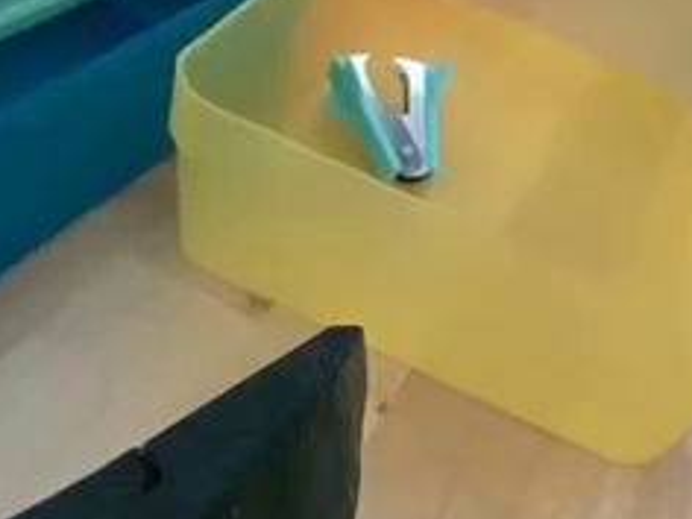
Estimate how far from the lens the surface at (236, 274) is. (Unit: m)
0.301 m
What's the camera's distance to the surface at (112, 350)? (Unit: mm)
279 mm
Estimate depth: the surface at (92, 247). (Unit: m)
0.303 m
